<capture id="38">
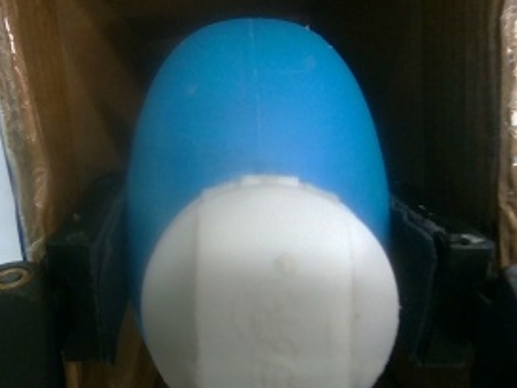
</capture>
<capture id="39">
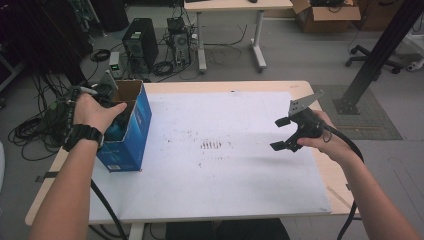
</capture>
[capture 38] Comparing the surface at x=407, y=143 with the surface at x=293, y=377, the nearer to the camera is the surface at x=293, y=377.
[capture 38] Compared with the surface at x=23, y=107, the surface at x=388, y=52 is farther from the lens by 0.050 m.
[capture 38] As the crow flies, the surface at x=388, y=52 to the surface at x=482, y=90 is 0.045 m.
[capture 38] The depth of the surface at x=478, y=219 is 0.080 m.
